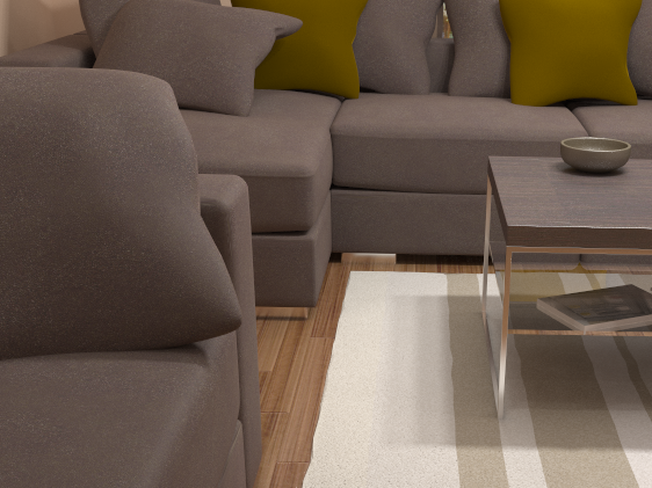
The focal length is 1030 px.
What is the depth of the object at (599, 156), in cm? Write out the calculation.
Edges: (560, 152), (629, 157)
Real size ~ 21.9 cm
Size in pixels = sqrt((629 - 560)**2 + (157 - 152)**2) = 69 px
Distance from the camera = focal length * real size / size in pixels = 1030 * 21.9 / 69 = 326.9 cm
